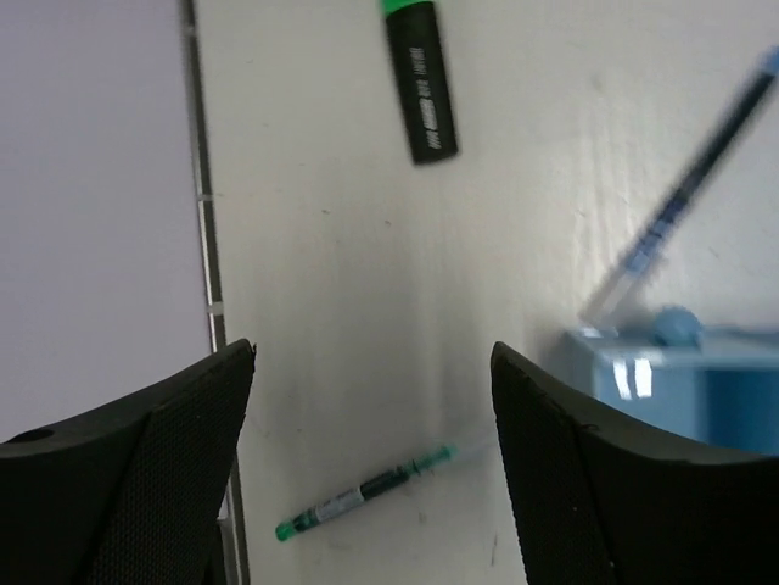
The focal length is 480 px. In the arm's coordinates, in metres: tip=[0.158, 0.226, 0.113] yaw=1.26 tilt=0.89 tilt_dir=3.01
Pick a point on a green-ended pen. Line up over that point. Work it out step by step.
Green-ended pen: at (353, 499)
Going straight down, the gripper lands at: (420, 327)
Gap right in the image: about -0.035 m
Gap up in the image: about -0.093 m
Image right, in the arm's axes = (cos(yaw), sin(yaw)) = (cos(1.26), sin(1.26)) = (0.306, 0.952)
Image up, in the arm's axes = (-sin(yaw), cos(yaw)) = (-0.952, 0.306)
Move = gap right * image right + gap up * image up = -0.035 * (0.306, 0.952) + (-0.093) * (-0.952, 0.306) = (0.078, -0.062) m
Target = tip + move = (0.158, 0.226) + (0.078, -0.062) = (0.236, 0.164) m
Length of the move = sqrt(0.078^2 + (-0.062)^2) = 0.100 m
Lined up before the move (within 0.02 m)? 0.100 >= 0.02, so no
